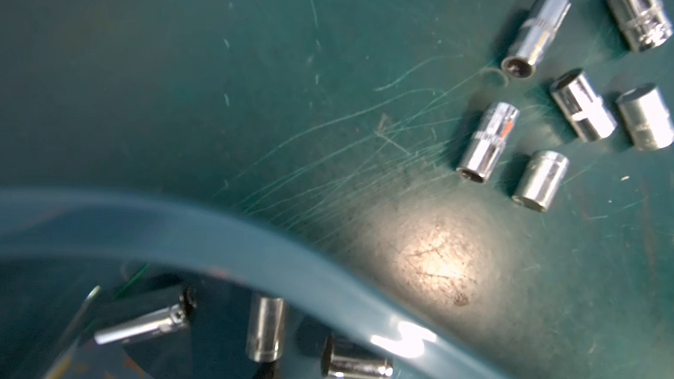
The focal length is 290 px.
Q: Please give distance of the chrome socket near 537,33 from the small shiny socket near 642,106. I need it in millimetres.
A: Roughly 57 mm
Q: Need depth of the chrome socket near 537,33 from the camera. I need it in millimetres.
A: Roughly 102 mm
